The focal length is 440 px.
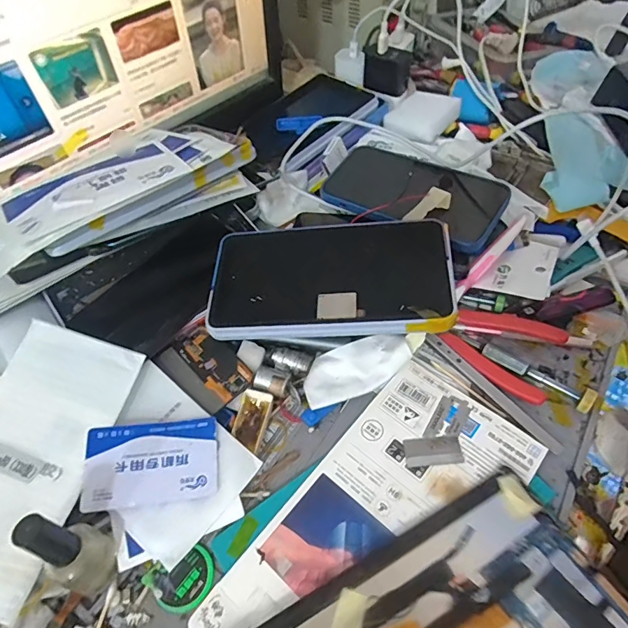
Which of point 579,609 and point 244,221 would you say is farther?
point 244,221

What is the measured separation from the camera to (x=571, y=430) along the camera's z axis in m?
0.315

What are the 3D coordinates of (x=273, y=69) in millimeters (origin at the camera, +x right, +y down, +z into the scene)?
(-46, -275, 492)

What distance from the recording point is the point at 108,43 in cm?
35.8

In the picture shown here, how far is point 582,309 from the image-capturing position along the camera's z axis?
1.183ft

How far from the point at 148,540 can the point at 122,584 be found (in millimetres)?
32

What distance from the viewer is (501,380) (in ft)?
1.097

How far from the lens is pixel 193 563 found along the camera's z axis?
0.920 feet

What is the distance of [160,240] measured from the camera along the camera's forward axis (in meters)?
0.399

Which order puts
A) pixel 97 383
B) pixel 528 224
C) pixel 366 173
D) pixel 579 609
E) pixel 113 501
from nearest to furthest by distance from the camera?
pixel 579 609 < pixel 113 501 < pixel 97 383 < pixel 528 224 < pixel 366 173

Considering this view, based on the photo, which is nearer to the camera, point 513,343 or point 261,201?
point 513,343

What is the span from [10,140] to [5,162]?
0.019 metres

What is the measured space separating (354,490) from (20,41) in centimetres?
39.6

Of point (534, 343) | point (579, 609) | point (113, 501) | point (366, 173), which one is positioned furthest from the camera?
point (366, 173)

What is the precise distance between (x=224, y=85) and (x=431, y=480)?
428mm

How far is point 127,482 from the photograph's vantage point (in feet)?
0.946

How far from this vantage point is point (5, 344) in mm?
324

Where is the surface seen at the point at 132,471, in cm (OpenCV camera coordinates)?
(-12.1, 10.5, 29.2)

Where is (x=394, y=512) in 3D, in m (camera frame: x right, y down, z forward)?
(0.052, 0.129, 0.283)

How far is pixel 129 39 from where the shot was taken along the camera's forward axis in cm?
36.9

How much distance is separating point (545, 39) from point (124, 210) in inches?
21.36

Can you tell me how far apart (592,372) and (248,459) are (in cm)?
27.0

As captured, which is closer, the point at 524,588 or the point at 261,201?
the point at 524,588
